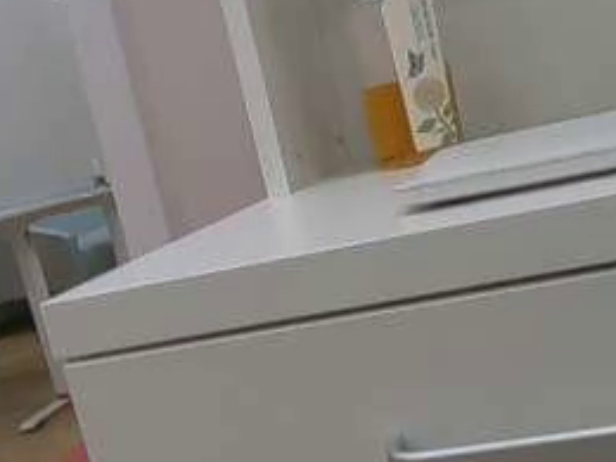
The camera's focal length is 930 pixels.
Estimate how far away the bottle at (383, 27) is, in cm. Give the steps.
Physical size ≈ 6.2 cm
Opposite edges: (351, 34), (435, 17)
Apparent size = sqrt((435 - 351)^2 + (34 - 17)^2) = 86 px
Distance = focal length * physical size / apparent size = 930 * 6.2 / 86 = 67.0 cm
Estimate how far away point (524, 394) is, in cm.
35.0
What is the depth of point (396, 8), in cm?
66.0
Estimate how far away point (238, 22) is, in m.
0.669
